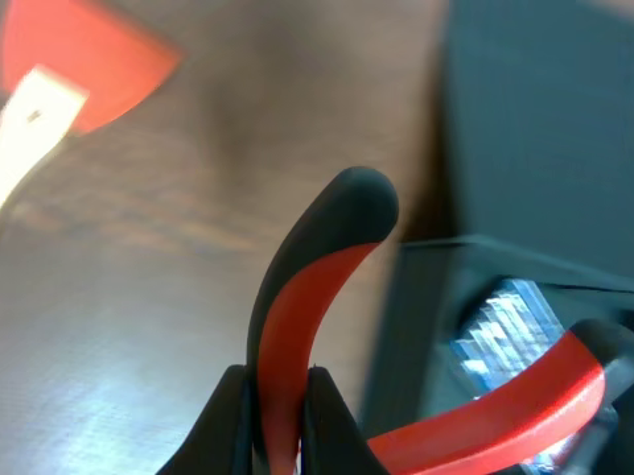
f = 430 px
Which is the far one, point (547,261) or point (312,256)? point (547,261)
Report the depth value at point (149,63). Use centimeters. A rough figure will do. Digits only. 26
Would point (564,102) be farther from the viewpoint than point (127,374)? Yes
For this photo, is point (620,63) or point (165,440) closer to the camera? point (165,440)
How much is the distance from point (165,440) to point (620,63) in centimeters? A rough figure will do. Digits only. 45
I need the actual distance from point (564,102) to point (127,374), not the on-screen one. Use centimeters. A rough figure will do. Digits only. 36
